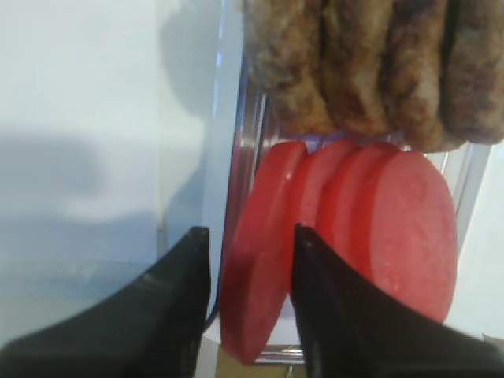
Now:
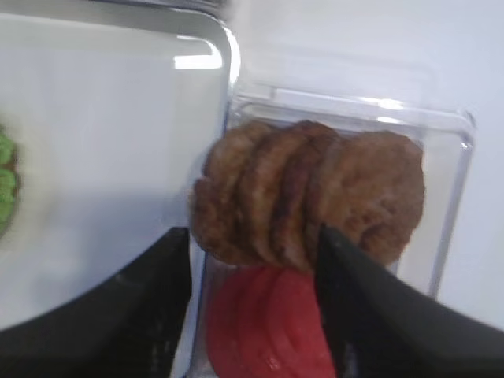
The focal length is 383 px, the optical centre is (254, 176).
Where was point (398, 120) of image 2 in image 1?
out of view
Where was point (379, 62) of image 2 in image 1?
out of view
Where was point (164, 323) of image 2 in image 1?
on the gripper
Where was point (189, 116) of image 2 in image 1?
out of view
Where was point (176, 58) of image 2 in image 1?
out of view
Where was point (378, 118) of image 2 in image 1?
out of view
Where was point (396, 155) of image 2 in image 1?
out of view
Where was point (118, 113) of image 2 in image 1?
out of view
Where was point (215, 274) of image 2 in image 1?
[243, 164]
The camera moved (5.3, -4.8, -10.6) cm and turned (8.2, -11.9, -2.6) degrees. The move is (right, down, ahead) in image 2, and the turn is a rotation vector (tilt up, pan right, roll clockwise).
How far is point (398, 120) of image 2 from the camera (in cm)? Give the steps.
Same point in image 1: out of view, so can't triangulate
Depth by eye: about 21.3 cm
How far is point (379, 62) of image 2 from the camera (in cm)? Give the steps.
Same point in image 1: out of view, so can't triangulate
Depth by eye: about 25.6 cm
